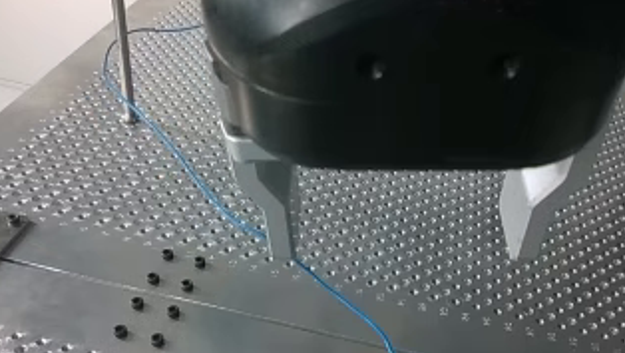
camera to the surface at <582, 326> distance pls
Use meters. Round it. 0.54
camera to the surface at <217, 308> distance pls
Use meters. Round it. 0.52
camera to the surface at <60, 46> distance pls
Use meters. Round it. 1.82
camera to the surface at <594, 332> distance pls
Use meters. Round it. 0.54
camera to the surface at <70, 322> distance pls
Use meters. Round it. 0.49
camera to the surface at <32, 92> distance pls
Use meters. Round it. 0.75
